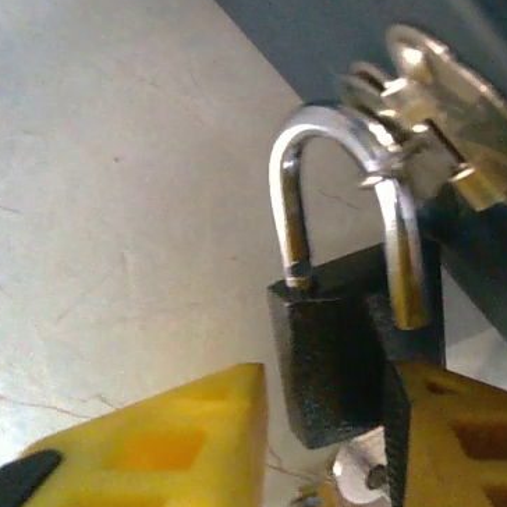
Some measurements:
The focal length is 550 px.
Query: How should the TCP move, along its own three axes, to reach the padlock seen at column 332, row 360, in millimetres?
Result: Move 1 millimeter right, 10 millimeters up and 3 millimeters back.
Query: The gripper should point straight at the key seen at column 360, row 482. How far must it move in each in-plane direction, in millimetres?
Result: I'd say 7 millimeters right and 29 millimeters down.
